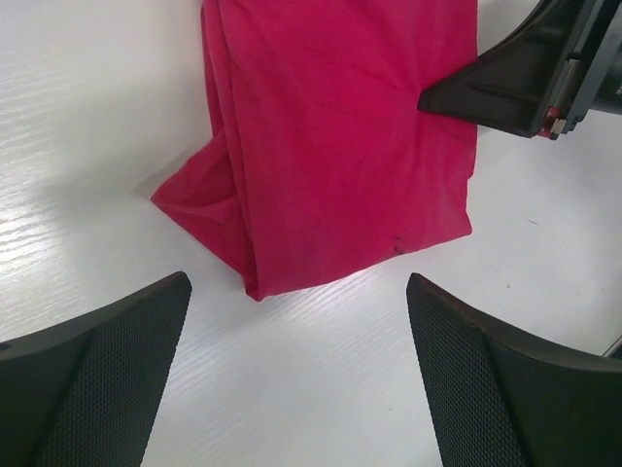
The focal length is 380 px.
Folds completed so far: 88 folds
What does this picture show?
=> A crimson-pink piece of folded cloth lies on a pale surface, with dark gripper fingers reaching in from the bottom and another dark gripper part touching it at the upper right.
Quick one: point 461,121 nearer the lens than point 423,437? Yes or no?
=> yes
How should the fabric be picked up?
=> Pinch an edge gently and lift slowly.
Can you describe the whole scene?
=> A folded, crimson-pink cloth rests on a plain, pale surface, running off the top of the view. Two dark, ridged fingers come in from the bottom corners, and a black pointed gripper part reaches onto the cloth from the upper right. Nothing else is lying on the visible part of the surface.
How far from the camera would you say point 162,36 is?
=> approx. 21.0 centimeters
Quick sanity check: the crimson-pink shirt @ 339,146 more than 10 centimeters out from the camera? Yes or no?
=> yes
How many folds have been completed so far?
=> 88 folds have been completed so far.
